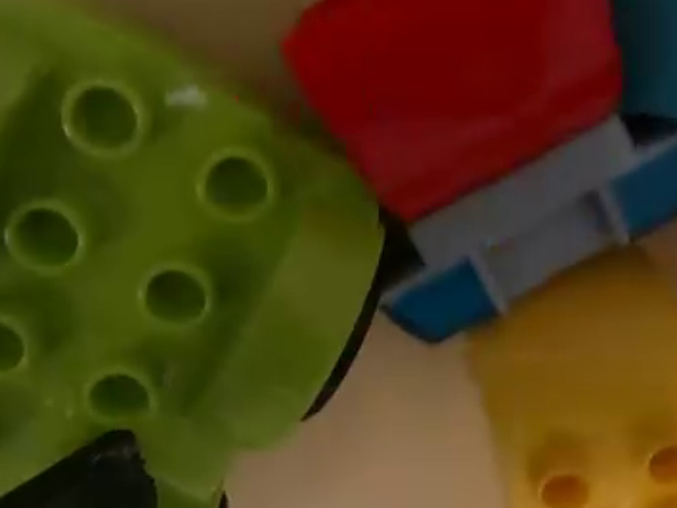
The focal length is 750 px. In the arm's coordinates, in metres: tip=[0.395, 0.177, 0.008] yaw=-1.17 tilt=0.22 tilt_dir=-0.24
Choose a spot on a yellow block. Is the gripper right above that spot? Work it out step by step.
Yellow block: pixel (589, 371)
Spot straight below the gripper: (418, 365)
Offset right in the picture ≈ 0.023 m
Offset up in the picture ≈ 0.006 m
Picture right, in the arm's axes = (cos(yaw), sin(yaw)) = (cos(-1.17), sin(-1.17)) = (0.390, -0.921)
Picture up, in the arm's axes = (-sin(yaw), cos(yaw)) = (0.921, 0.390)
Move = offset right × picture right + offset up × picture up = 0.023 × (0.390, -0.921) + 0.006 × (0.921, 0.390) = (0.014, -0.019) m
Target = tip + move = (0.395, 0.177) + (0.014, -0.019) = (0.409, 0.158) m
Length of the move = √(0.014² + (-0.019)²) = 0.024 m
Lined up (within 0.02 m)? 0.024 ≥ 0.02, so no
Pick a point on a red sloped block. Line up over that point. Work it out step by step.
Red sloped block: pixel (467, 56)
Spot straight below the gripper: (418, 365)
Offset right in the picture ≈ 0.003 m
Offset up in the picture ≈ 0.052 m
Picture right, in the arm's axes = (cos(yaw), sin(yaw)) = (cos(-1.17), sin(-1.17)) = (0.390, -0.921)
Picture up, in the arm's axes = (-sin(yaw), cos(yaw)) = (0.921, 0.390)
Move = offset right × picture right + offset up × picture up = 0.003 × (0.390, -0.921) + 0.052 × (0.921, 0.390) = (0.049, 0.018) m
Target = tip + move = (0.395, 0.177) + (0.049, 0.018) = (0.444, 0.195) m
Length of the move = √(0.049² + 0.018²) = 0.052 m
Lined up before the move (within 0.02 m)? 0.052 ≥ 0.02, so no
